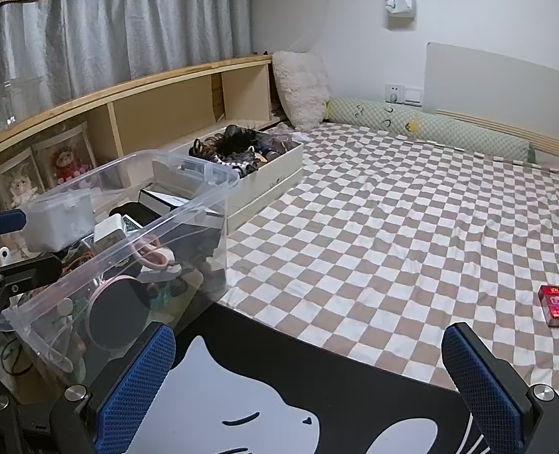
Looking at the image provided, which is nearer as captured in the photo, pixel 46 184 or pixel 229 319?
pixel 229 319

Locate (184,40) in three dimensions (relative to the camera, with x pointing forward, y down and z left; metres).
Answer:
(1.097, -0.759, 0.407)

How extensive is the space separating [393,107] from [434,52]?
1.003 ft

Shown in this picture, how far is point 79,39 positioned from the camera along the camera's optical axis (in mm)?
730

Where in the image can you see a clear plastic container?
(184, 217)

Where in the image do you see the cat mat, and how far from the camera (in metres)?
(307, 445), 0.282 metres

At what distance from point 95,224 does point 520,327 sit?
0.672 m

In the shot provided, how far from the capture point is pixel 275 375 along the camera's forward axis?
1.215ft

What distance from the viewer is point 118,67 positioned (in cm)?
91.3

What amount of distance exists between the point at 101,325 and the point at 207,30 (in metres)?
1.282

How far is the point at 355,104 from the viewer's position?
1240 mm

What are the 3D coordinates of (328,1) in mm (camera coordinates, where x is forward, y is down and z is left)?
(1144, -1010, -193)

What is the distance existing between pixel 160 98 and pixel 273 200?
659mm

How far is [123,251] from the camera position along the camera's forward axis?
0.952 ft

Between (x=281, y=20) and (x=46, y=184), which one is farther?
(x=281, y=20)

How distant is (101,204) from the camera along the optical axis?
1.610ft

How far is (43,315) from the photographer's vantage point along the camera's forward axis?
0.786 feet

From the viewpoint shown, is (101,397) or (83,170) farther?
(83,170)

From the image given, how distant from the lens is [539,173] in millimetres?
817

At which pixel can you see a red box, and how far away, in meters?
(557, 305), 0.369 meters

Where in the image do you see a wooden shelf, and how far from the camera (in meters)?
(127, 106), 0.948 meters
